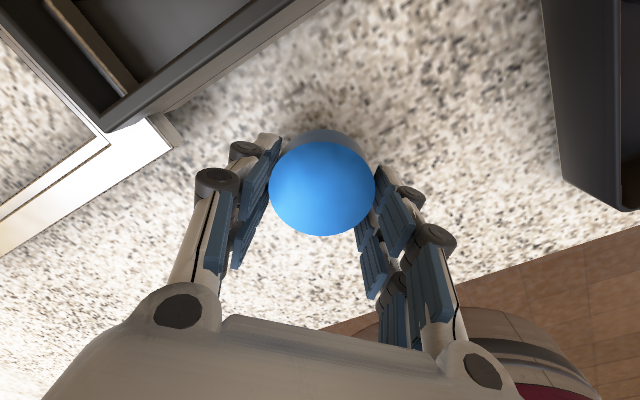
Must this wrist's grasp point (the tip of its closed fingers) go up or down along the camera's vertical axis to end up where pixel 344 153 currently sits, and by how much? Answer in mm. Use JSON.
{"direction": "up", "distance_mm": 24}

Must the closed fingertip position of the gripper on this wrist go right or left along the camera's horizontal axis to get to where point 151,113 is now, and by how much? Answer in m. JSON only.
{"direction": "left", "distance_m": 0.087}

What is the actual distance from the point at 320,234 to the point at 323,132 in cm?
6.1

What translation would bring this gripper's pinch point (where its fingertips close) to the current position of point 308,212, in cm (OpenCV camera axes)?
(-0.7, 0.7, 0.5)

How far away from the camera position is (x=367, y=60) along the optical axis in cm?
15.8

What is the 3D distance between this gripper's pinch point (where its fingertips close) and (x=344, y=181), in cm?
1.8

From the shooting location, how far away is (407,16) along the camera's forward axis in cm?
14.7

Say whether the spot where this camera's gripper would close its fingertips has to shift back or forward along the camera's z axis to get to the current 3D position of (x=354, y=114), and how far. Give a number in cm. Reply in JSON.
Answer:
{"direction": "forward", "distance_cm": 2.5}

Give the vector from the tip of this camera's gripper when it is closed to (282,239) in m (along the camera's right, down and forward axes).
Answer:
(-0.033, 0.034, 0.078)

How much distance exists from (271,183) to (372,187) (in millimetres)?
56

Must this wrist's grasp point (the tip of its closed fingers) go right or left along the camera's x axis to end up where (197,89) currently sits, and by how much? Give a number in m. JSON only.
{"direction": "left", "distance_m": 0.070}

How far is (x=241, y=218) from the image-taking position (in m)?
0.105

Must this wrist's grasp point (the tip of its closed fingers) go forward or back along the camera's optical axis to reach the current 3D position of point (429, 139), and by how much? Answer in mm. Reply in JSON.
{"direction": "forward", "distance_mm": 32}

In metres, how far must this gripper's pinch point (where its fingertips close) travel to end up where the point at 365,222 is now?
0.031

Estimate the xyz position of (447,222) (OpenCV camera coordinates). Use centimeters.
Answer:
(10.5, 1.8, 21.4)

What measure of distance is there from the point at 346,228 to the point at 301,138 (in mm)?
59

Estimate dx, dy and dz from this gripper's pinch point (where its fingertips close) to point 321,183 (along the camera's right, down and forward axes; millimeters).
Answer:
(1, -9, -5)

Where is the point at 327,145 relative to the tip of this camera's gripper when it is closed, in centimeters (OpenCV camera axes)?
(0.4, -2.8, -1.6)

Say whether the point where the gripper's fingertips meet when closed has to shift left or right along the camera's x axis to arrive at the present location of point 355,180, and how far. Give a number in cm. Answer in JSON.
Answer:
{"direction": "right", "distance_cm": 2.0}

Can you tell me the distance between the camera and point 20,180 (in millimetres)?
205
